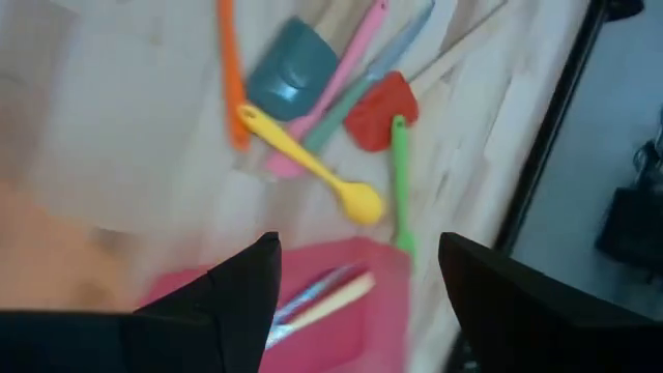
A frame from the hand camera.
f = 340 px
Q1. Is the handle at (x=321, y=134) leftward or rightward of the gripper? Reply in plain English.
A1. Confirmed: left.

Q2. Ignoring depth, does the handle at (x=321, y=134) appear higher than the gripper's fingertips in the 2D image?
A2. Yes.

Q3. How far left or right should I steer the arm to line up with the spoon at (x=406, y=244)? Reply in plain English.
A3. Close to 0.082 meters right.

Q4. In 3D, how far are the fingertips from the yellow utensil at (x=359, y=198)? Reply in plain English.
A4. Looks like 0.259 meters.

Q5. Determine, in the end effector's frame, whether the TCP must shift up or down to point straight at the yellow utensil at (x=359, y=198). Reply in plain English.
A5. Go down.

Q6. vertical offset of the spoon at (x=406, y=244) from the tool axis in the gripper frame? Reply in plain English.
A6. Move 0.156 meters down.

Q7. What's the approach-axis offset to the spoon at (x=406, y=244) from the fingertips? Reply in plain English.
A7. Around 0.270 meters to go.

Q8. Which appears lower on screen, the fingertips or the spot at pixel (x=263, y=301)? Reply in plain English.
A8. The spot at pixel (x=263, y=301) is lower in the shot.

